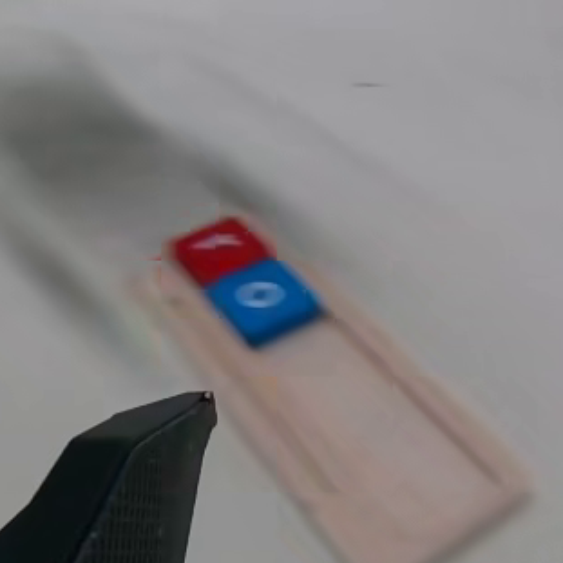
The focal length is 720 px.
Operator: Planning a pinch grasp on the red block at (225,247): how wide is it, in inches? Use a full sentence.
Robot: The span of the red block at (225,247) from edge to edge is 1.1 in.
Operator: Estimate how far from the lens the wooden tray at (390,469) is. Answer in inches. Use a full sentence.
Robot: Measured from the camera, the wooden tray at (390,469) is 8.6 in away.
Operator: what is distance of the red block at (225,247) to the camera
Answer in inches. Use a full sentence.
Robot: From where the picture was taken, the red block at (225,247) is about 10.7 in away.
